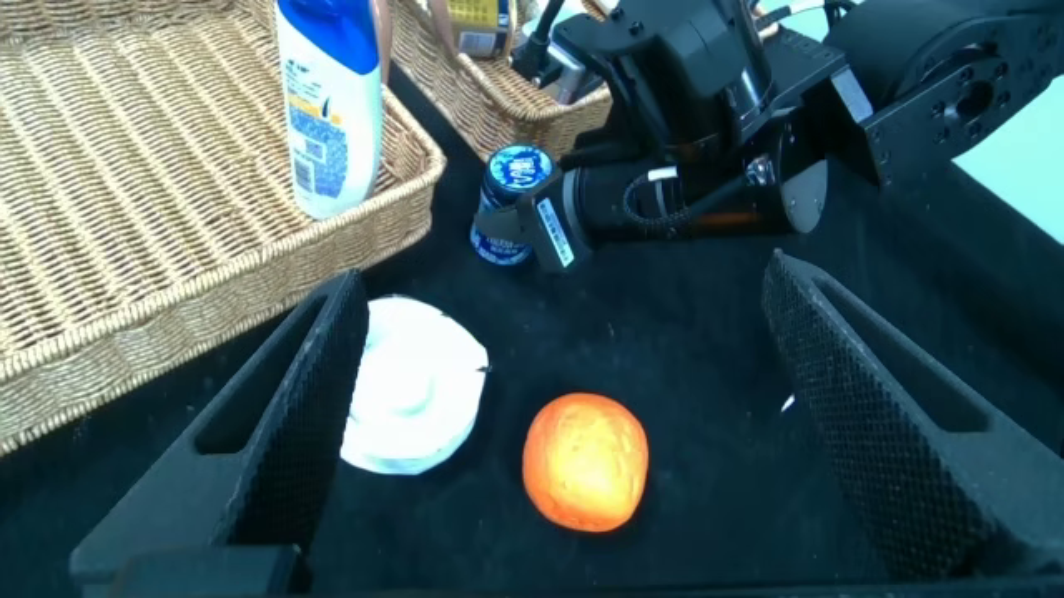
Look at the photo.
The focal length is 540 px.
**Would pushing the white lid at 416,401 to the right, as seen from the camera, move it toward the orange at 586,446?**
yes

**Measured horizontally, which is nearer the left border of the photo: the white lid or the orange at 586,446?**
the white lid

